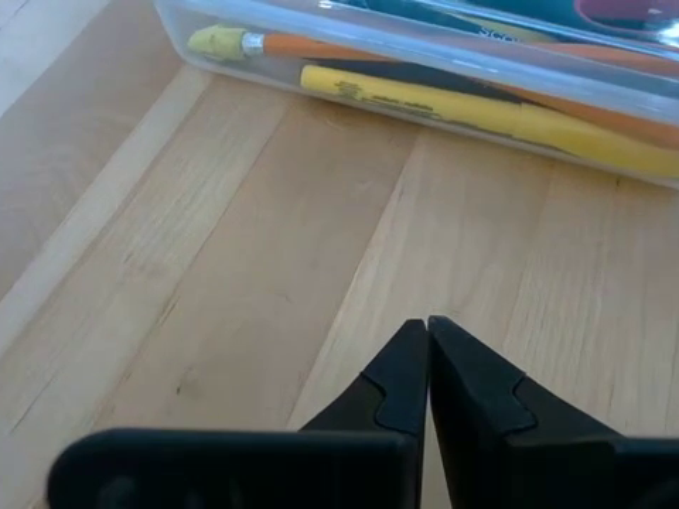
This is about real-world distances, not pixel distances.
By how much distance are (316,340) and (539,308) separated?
6.5 cm

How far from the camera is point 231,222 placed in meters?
0.145

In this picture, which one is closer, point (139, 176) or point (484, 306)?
point (484, 306)

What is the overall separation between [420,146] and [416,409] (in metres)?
0.109

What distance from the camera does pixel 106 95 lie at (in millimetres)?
169

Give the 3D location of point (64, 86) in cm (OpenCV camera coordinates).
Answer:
(-9.9, -6.0, 17.1)

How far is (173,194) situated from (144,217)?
0.011m

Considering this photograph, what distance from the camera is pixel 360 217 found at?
0.144m

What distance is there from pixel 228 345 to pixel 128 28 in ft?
0.443

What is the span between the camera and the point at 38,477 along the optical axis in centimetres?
11.7

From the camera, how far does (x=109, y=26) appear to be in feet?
0.603

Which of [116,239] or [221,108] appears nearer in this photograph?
[116,239]

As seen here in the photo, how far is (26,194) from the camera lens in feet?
0.500

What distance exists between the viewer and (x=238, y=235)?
143mm

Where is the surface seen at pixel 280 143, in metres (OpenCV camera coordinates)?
(-0.020, -0.038, 0.157)

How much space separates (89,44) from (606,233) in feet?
0.647

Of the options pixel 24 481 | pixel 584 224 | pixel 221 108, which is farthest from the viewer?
pixel 221 108

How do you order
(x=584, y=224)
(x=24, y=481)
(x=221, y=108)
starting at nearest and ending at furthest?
(x=24, y=481) → (x=584, y=224) → (x=221, y=108)

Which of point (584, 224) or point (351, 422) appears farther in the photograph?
point (584, 224)

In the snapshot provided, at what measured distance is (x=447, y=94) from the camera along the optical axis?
14.3 cm

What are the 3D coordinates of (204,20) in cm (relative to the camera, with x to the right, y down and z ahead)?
(-4.6, -8.0, 15.9)

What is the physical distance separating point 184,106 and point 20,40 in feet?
0.245

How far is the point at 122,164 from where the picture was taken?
0.511ft
